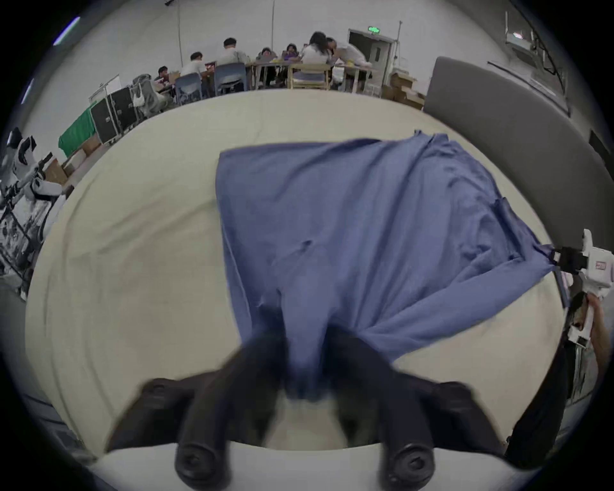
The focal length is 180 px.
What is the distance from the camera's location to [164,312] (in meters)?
0.124

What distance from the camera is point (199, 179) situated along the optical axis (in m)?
0.231

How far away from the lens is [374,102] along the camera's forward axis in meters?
0.715

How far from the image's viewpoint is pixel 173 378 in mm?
95

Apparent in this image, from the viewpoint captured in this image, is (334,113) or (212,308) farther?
(334,113)

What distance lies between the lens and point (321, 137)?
33.0cm

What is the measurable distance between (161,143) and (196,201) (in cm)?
38.2

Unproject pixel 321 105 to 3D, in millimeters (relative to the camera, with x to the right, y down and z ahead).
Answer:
(50, -496, 517)

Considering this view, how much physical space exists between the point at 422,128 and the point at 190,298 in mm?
837

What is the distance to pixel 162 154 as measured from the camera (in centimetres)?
29.7

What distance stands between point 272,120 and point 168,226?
1.241 ft

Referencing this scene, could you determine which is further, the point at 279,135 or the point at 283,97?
the point at 283,97

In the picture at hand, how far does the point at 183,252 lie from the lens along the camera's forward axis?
6.31 inches

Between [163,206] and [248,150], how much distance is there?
0.160m

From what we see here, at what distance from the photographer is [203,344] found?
0.115 m

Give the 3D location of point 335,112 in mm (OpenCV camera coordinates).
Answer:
(90, -428, 472)

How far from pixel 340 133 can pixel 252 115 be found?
0.272 m

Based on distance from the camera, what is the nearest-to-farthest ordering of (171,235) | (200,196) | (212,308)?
(212,308) → (171,235) → (200,196)

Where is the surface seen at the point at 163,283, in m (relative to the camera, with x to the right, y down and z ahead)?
(-0.139, 0.036, 0.139)

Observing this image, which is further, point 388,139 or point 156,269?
point 388,139

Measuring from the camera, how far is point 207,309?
13.4cm

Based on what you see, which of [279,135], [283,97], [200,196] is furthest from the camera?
[283,97]

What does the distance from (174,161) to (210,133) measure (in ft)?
0.435
